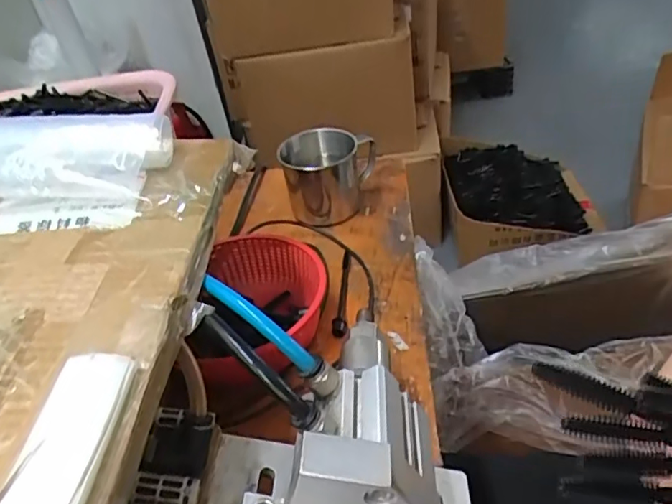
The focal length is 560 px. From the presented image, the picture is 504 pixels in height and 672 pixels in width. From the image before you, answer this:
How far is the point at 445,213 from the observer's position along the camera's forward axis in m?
1.65

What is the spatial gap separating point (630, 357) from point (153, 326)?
2.143 feet

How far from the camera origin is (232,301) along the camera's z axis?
27.3cm

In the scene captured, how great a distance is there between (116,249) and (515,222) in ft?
4.50

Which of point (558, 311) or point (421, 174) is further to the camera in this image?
point (421, 174)

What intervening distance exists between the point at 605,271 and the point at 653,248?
12.5 centimetres

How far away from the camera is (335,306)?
0.44 metres

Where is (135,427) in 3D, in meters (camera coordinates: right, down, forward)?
(-0.074, 0.065, 0.208)

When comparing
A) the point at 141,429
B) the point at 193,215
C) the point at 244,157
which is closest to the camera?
the point at 141,429

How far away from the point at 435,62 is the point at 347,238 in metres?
1.66

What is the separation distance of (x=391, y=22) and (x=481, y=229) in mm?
563

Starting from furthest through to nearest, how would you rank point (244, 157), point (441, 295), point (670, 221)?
1. point (670, 221)
2. point (441, 295)
3. point (244, 157)

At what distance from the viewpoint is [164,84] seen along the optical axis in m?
0.59

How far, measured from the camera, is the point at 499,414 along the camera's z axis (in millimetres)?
712

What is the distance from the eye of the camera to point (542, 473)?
1.677ft

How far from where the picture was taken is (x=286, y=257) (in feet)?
1.52

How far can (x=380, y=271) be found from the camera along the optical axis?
473mm

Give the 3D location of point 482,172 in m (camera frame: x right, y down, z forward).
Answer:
(0.422, -0.229, 1.622)

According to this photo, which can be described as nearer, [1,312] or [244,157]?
[1,312]

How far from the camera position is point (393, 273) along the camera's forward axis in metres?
0.47

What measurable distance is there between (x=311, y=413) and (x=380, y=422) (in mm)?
31

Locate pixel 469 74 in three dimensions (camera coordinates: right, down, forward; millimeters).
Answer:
(539, -715, 2261)
